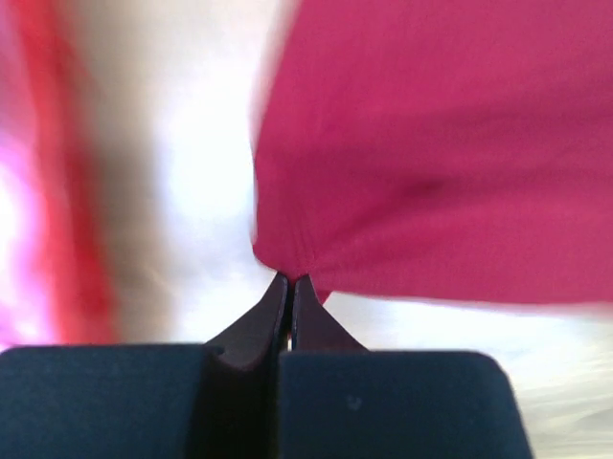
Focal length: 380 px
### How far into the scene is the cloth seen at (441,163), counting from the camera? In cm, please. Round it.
approx. 24 cm

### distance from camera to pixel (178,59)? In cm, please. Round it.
approx. 24 cm

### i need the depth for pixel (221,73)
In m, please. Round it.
approx. 0.24 m

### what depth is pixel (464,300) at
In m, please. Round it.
approx. 0.27 m

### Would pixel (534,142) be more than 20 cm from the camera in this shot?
yes

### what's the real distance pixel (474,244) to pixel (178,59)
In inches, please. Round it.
approx. 9 in

